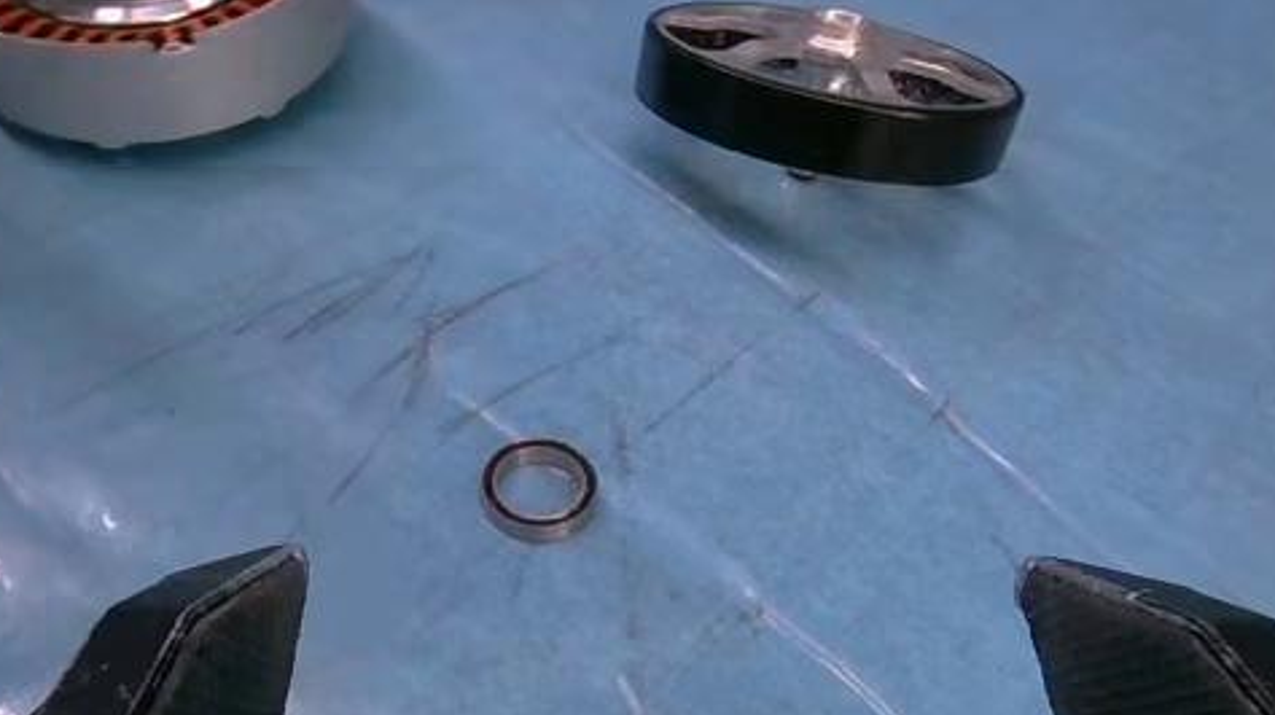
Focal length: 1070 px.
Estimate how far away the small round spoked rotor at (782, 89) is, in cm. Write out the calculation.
Physical size ≈ 8.0 cm
Endpoints: (635, 77), (1021, 111)
Size in the image = √((1021 - 635)² + (111 - 77)²) = 387 px
Distance from the camera = focal length · physical size / size in the image = 1070 · 8.0 / 387 = 22.1 cm
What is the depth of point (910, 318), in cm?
22.3
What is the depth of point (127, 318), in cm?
20.5
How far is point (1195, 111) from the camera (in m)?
0.28
